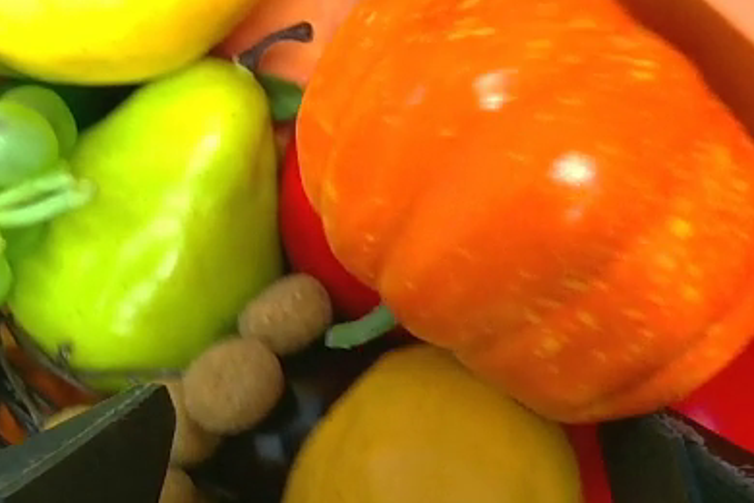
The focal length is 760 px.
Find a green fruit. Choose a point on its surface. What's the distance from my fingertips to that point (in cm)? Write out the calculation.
Where the fingertips would meet: pixel (382, 411), depth ≈ 14.9 cm
Green fruit: pixel (138, 277), depth ≈ 17.1 cm
Forward = object depth - fingertip depth = 17.1 - 14.9 = 2.2 cm
Right of the fingertips ≈ -5.6 cm
Down from the fingertips ≈ -2.8 cm
Distance = √(forward² + right² + down²) = √(2.2² + (-5.6)² + (-2.8)²) = 6.6 cm
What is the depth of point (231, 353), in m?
0.173
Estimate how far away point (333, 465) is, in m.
0.141
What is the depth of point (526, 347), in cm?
11.3
